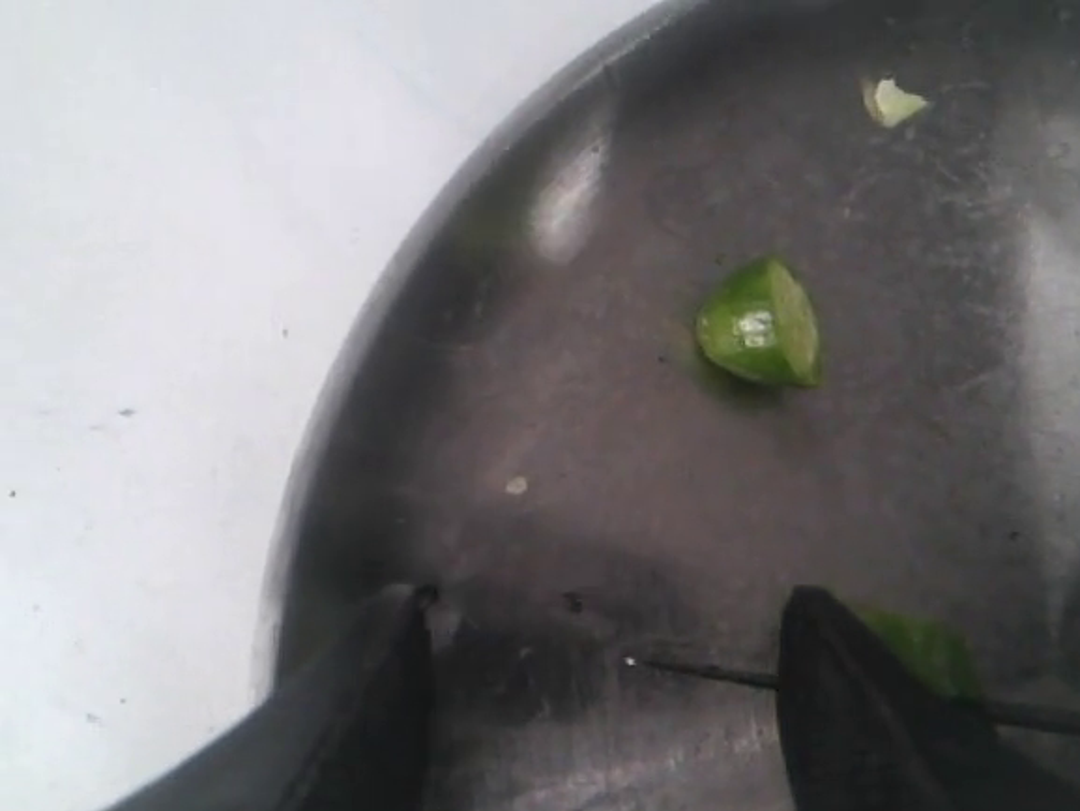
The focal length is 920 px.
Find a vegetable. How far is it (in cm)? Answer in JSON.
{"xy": [755, 328], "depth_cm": 15.0}
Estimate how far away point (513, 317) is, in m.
0.15
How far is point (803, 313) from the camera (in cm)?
15.6
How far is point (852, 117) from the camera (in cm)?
17.5
